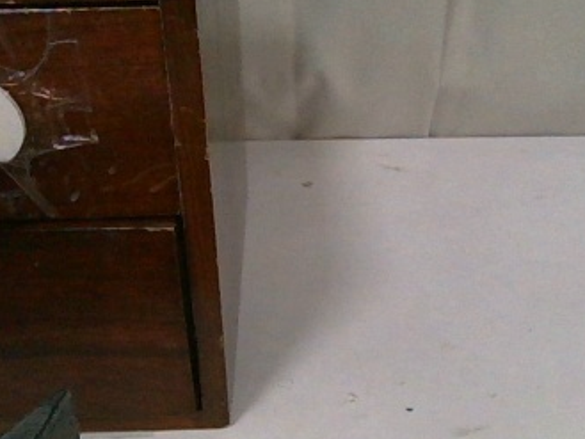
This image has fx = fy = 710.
nearest to cam (the drawer at pixel (109,82)|pixel (347,276)): the drawer at pixel (109,82)
estimated 3D distance, pixel (527,297) to the drawer at pixel (109,82): 302 mm
depth diff pixel (550,153) - pixel (527,297): 184 mm
pixel (22,315) vs pixel (432,196) closest: pixel (22,315)
